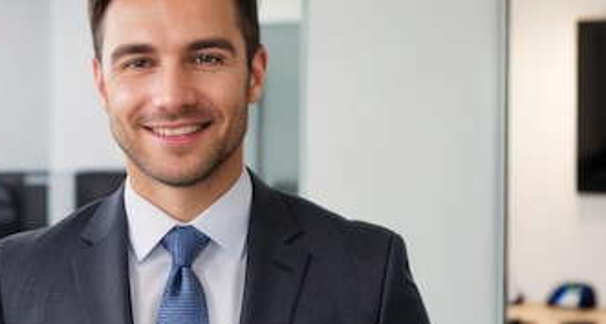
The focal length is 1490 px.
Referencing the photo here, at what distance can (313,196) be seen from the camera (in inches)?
156

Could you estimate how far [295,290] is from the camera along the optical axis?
6.03ft

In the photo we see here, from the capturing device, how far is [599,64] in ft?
28.1

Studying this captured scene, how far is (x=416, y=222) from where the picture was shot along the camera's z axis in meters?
3.78

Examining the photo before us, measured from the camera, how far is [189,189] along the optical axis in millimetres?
1806

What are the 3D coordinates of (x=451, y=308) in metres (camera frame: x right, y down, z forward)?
(0.37, 0.37, 3.74)

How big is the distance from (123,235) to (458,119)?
1956mm

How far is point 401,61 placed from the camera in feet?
12.4

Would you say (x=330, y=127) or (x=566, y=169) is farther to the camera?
(x=566, y=169)

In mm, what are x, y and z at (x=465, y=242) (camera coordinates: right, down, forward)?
(404, 200, 3719)

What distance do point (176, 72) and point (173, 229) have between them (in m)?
0.22

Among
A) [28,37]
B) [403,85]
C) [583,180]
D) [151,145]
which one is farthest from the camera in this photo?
[583,180]

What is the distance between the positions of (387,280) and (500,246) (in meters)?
1.85

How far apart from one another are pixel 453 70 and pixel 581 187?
16.7 ft

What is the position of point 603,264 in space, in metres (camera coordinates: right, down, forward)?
(1.72, 0.59, 8.60)

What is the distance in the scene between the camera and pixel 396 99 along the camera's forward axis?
3806 mm

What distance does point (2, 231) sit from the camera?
4871mm

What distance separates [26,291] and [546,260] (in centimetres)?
715

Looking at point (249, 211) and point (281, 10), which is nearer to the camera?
point (249, 211)

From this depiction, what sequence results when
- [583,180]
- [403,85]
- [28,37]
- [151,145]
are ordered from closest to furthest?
1. [151,145]
2. [403,85]
3. [28,37]
4. [583,180]

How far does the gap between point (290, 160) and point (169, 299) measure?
2249 millimetres

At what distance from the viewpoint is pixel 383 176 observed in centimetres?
384

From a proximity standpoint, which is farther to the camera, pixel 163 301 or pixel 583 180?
pixel 583 180
